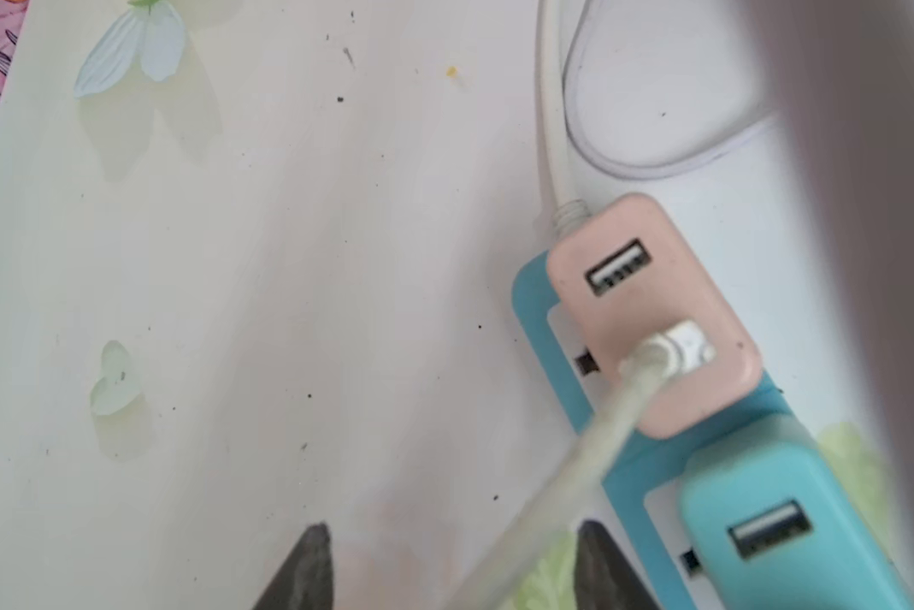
**Question:** Taking the top-left corner as the origin, which would have the maximum y pixel coordinate, the pink adapter at (653, 316) or the teal adapter at (765, 556)?
(A) the pink adapter (B) the teal adapter
**Answer:** (B) the teal adapter

**Question:** If the items were listed from top to bottom as they appear in the image, would the teal adapter at (765, 556) come before the pink adapter at (653, 316)?
(A) yes (B) no
**Answer:** (B) no

**Question:** To extend this photo's scene beyond the gripper, continuing away from the teal adapter at (765, 556), should I add canvas on the right or left edge?
(A) left (B) right
**Answer:** (A) left

**Question:** If every pixel's y were replaced by height minus y, which side would the blue USB strip at (641, 494) land on, right or left?
(A) right (B) left
**Answer:** (A) right

